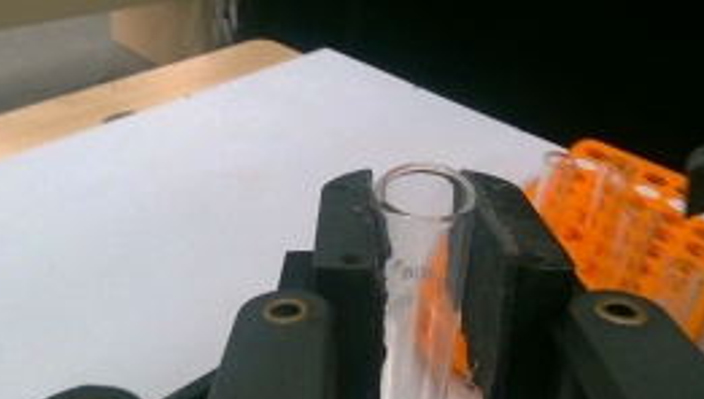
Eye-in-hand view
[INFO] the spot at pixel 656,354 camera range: 6.5 cm.
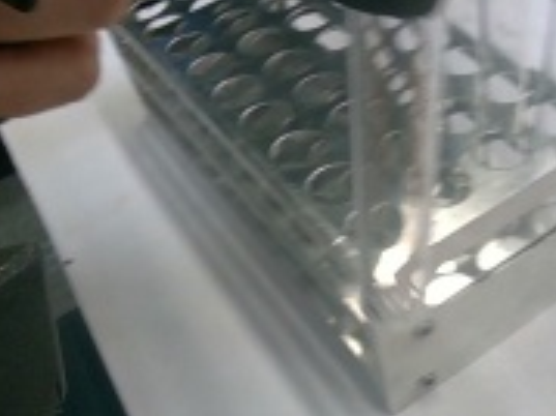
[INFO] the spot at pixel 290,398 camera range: 24.5 cm.
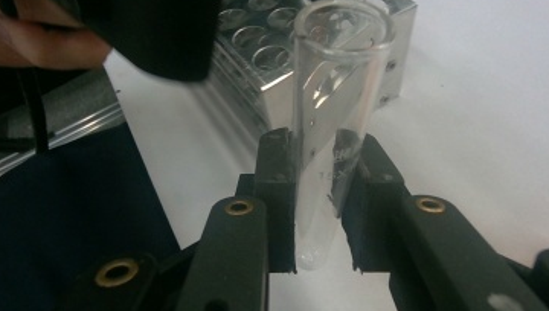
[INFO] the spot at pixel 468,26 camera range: 26.4 cm.
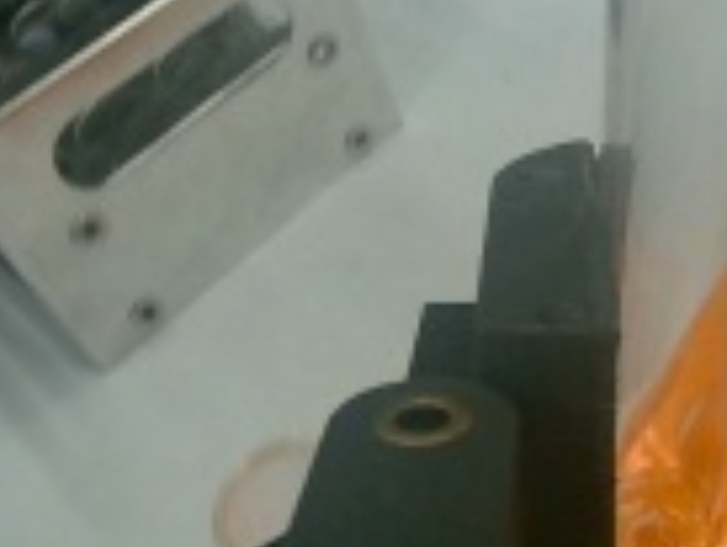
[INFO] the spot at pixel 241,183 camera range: 29.5 cm.
